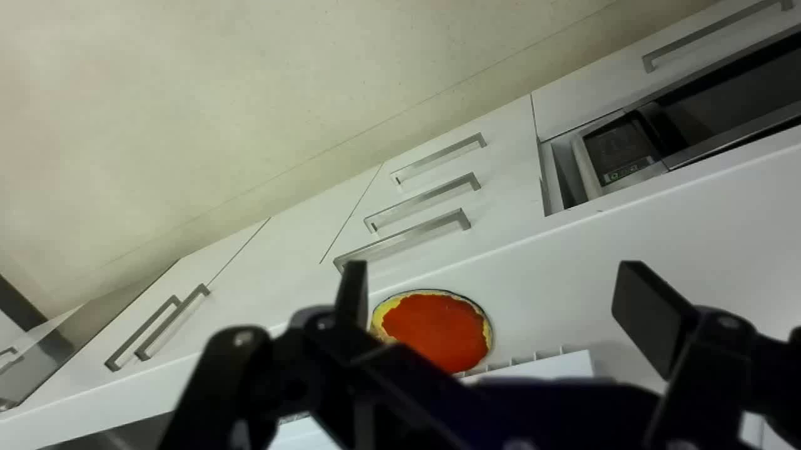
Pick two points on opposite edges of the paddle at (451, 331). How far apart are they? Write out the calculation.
Physical span ≈ 16.2 cm
Edges: (385, 299), (490, 350)
Span in the image = √((490 − 385)² + (350 − 299)²) = 117 px
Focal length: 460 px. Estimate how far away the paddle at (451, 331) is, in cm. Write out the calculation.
Distance = focal length × physical span ÷ span in the image = 460 × 16.2 ÷ 117 = 63.7 cm
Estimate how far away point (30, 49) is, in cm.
159.5
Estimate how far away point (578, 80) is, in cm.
113.1
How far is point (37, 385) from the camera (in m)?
1.145
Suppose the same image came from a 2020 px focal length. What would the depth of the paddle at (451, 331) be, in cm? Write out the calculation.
Distance = focal length × physical span ÷ span in the image = 2020 × 16.2 ÷ 117 = 279.7 cm
